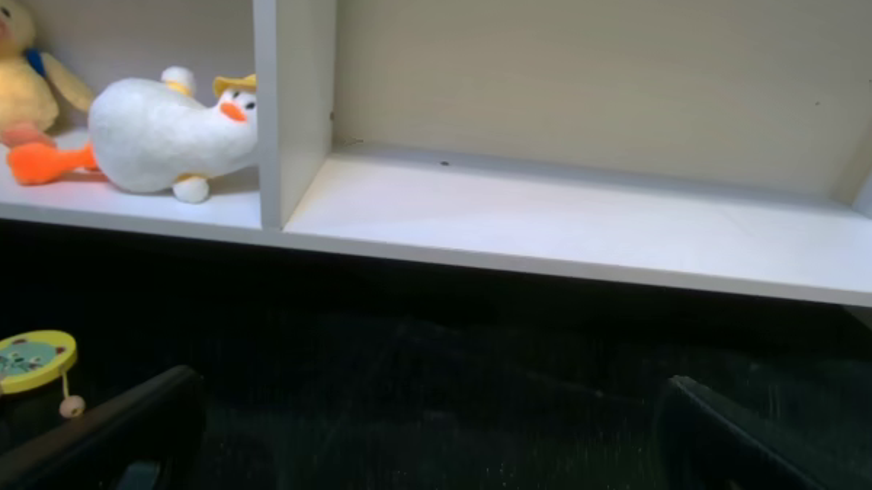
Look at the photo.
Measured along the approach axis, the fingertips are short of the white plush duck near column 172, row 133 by 0.219 meters.
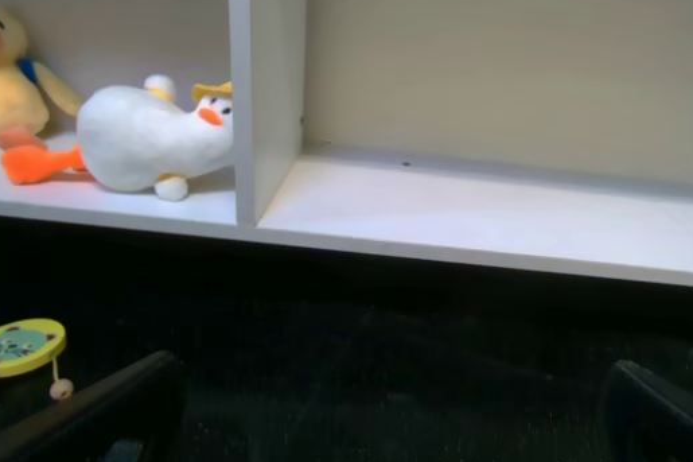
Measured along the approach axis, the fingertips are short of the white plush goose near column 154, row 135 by 0.220 meters.
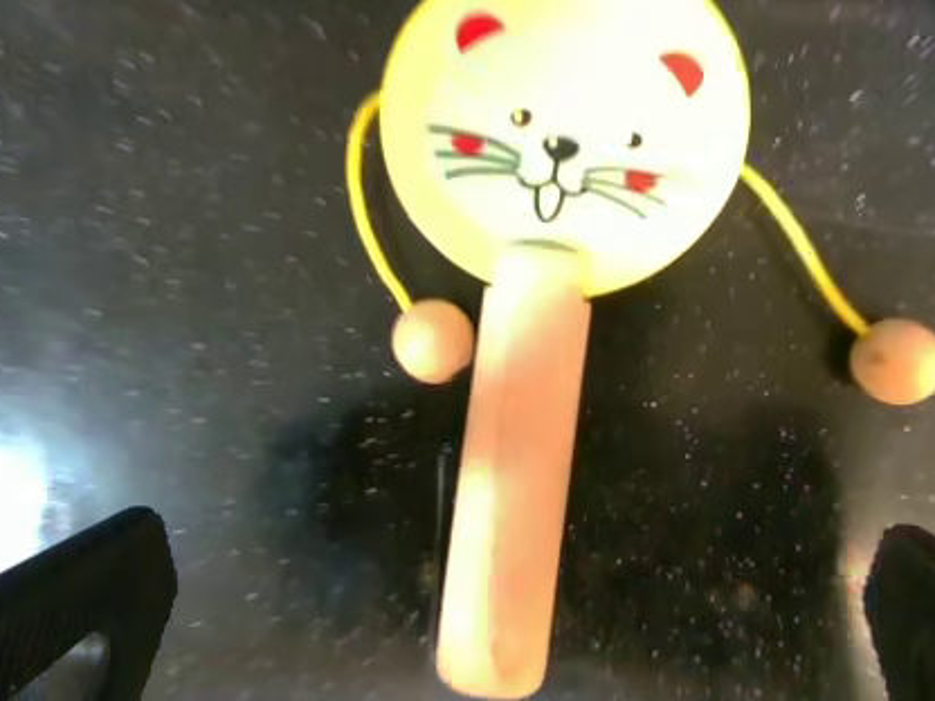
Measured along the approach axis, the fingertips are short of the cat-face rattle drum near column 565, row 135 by 0.022 meters.
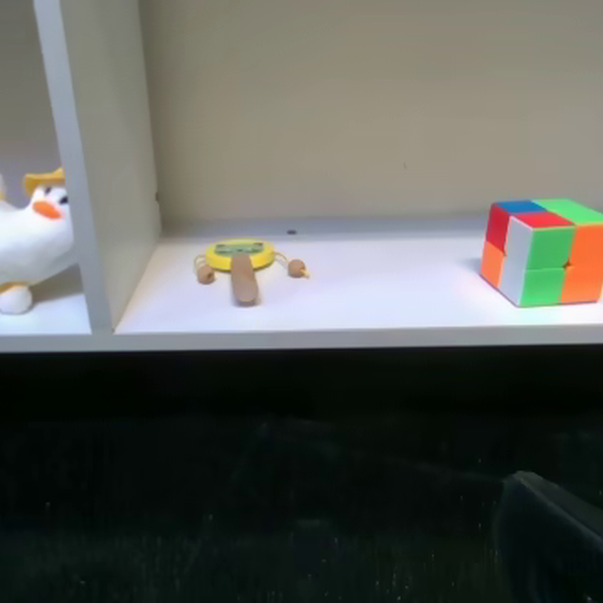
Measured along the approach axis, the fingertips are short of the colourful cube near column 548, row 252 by 0.213 meters.
